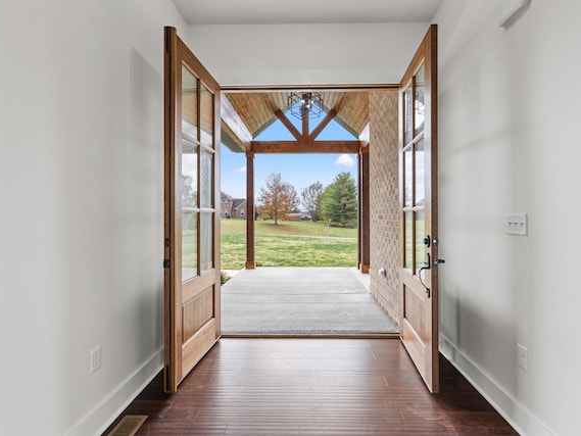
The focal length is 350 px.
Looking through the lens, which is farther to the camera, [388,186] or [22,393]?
[388,186]

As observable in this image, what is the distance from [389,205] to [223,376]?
9.57 feet

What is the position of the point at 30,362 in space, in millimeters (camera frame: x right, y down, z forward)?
(-1011, 564, 1379)

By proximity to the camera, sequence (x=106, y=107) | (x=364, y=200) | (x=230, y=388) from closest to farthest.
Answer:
(x=106, y=107), (x=230, y=388), (x=364, y=200)

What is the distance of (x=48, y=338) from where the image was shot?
4.83 feet

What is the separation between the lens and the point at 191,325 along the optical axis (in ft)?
8.22

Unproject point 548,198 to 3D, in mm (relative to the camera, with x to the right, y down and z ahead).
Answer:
(1165, -87, 1546)

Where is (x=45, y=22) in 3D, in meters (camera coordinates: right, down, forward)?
(-1.01, -0.81, 1.47)

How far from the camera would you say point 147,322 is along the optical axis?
2356mm

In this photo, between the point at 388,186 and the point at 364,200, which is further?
the point at 364,200

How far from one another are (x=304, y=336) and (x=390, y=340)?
2.50ft

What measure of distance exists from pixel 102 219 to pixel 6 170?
1.89 feet

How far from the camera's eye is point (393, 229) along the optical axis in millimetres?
4102

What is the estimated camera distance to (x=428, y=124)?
2.21 meters

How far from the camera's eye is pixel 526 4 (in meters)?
1.69

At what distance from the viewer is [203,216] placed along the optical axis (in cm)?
276

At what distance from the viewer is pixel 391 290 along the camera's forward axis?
4006mm

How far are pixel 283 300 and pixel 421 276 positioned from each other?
262 cm

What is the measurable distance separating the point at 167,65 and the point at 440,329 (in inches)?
111

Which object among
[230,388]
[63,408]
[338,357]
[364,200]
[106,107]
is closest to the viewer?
[63,408]

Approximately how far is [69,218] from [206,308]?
1.47 metres

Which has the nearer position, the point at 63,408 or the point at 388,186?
the point at 63,408

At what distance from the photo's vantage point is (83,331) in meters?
1.68
